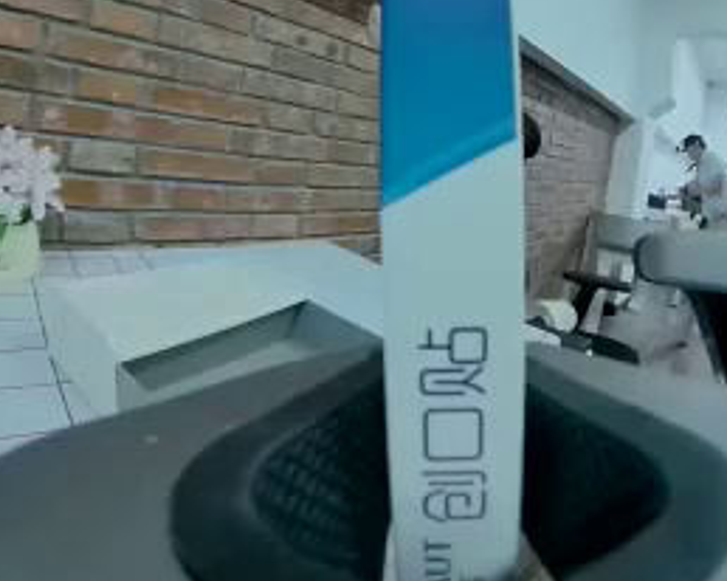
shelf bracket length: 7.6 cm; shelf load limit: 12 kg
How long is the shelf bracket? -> 7.6 cm
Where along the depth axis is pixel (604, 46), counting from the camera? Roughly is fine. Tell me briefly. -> The camera is 65 inches from pixel (604, 46).
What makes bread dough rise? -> Yeast
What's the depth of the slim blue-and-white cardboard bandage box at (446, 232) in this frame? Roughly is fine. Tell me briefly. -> The depth is 3 inches.
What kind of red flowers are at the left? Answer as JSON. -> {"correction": "the flowers at the left are not red; they are pale, whitish pink", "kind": "unclear"}
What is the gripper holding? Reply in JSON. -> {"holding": "a slim box-like item with printed lettering"}
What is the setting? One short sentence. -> It is an indoor room with a brick wall and a white tiled surface.
